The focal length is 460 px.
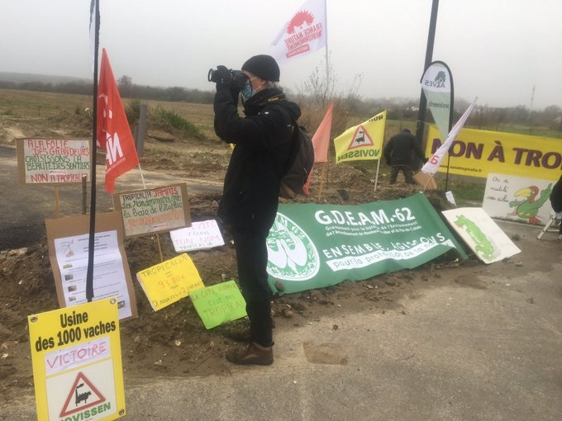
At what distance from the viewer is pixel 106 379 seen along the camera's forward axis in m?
2.17

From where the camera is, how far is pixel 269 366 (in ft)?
10.5

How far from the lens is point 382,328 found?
3963mm

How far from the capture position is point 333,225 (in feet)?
17.9

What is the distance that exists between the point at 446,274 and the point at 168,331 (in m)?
3.45

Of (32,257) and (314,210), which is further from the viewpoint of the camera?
(314,210)

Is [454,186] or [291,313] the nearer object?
[291,313]

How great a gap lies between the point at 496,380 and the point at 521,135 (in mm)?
7313

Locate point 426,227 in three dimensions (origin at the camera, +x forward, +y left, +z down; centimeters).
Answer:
(619, -195, 23)

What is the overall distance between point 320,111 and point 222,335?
51.7 ft

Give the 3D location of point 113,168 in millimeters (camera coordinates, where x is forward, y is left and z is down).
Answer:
(3512, 1279, -319)

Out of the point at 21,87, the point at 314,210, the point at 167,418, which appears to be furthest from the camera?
the point at 21,87

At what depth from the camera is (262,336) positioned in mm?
3148

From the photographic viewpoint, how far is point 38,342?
196 cm

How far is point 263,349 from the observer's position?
3168 millimetres

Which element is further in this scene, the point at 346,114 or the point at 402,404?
the point at 346,114

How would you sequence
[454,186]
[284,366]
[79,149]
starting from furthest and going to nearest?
[454,186]
[79,149]
[284,366]

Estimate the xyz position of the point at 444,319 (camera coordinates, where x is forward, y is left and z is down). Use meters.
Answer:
(4.26, -1.51, 1.01)

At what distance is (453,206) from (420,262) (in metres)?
2.05

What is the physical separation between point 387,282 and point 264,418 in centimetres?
266

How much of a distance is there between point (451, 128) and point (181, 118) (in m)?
15.8

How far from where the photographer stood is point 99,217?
142 inches

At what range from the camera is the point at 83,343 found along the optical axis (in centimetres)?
209
